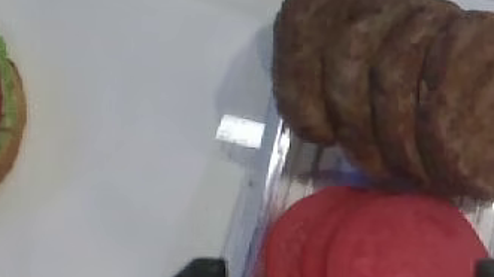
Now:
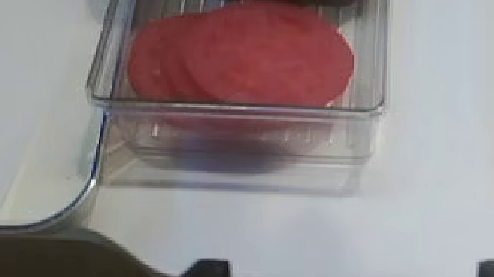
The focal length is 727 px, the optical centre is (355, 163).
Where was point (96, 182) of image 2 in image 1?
out of view
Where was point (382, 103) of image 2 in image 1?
out of view
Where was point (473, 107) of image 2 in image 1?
out of view
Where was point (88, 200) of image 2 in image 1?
out of view
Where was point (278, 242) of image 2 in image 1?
out of view
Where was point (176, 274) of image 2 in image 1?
out of view
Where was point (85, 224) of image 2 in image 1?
out of view
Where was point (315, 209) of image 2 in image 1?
out of view
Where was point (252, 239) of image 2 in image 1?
out of view
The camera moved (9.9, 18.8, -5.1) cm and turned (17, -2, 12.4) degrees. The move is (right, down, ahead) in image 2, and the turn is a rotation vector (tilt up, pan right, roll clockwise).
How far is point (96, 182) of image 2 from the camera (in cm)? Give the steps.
In image 1: out of view, so can't triangulate
Depth by eye ≈ 33.0 cm
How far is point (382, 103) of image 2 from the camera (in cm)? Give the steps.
In image 1: out of view, so can't triangulate
Depth by eye ≈ 31.1 cm
